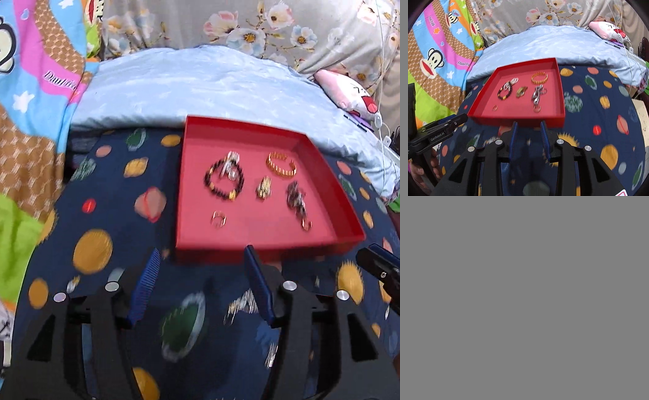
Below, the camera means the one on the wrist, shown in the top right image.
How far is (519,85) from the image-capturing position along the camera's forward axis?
0.314m

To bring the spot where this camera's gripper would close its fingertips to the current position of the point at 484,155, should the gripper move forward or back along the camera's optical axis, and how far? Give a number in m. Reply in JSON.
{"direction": "back", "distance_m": 0.066}

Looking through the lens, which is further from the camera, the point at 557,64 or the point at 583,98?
the point at 557,64

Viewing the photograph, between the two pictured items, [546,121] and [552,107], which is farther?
[552,107]

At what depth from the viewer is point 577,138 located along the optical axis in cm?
15.8

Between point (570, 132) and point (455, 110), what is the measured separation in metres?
0.506

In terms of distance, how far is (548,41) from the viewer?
50.8 centimetres

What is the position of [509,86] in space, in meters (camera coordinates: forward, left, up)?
(0.306, 0.064, 0.051)

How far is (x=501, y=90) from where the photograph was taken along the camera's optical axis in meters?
0.318

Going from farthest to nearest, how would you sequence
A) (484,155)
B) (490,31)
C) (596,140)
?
(490,31), (596,140), (484,155)

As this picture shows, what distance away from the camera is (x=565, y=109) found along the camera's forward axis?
20.9 centimetres

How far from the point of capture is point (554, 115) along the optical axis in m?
0.208

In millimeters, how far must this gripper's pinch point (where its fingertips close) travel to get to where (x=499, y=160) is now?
73

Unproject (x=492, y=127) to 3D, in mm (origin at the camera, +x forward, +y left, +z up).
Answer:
(227, 97, -69)

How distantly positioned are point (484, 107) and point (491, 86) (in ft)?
0.286

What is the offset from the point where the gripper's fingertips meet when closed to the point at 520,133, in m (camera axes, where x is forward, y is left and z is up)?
(0.070, 0.020, -0.033)

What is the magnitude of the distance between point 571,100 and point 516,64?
243mm

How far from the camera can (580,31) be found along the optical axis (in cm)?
64.6

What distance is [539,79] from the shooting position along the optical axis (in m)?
0.311

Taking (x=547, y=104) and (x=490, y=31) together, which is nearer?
(x=547, y=104)

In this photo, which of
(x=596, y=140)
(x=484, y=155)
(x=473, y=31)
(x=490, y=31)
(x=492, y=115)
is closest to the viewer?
(x=484, y=155)

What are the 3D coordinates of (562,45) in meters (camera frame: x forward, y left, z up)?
(0.412, -0.179, 0.298)

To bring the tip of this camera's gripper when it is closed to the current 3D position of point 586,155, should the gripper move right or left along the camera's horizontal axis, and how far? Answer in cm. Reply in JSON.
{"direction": "right", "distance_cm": 4.5}

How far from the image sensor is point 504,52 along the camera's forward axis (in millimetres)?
529

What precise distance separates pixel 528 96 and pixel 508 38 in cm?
92.5

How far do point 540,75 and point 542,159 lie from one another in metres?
0.267

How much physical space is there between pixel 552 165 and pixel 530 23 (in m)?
1.196
